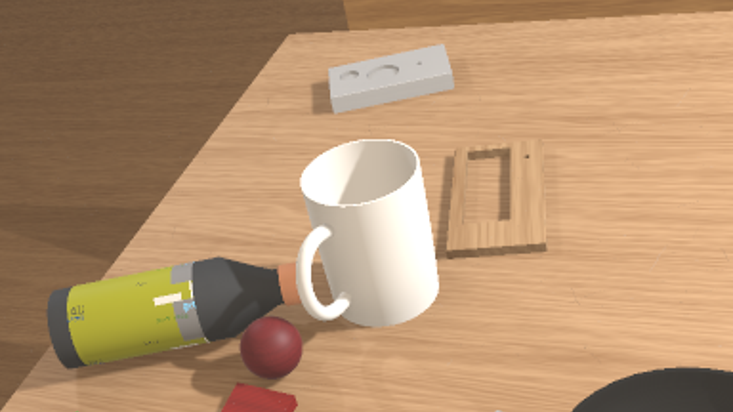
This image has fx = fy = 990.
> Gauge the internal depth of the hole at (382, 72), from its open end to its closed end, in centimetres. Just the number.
0.4
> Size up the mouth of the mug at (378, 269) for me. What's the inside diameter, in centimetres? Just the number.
7.8
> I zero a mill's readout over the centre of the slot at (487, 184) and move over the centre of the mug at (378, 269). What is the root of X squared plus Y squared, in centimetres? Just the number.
13.6
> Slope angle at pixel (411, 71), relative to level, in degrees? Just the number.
2
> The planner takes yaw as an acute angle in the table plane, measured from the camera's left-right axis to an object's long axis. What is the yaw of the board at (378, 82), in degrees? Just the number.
4
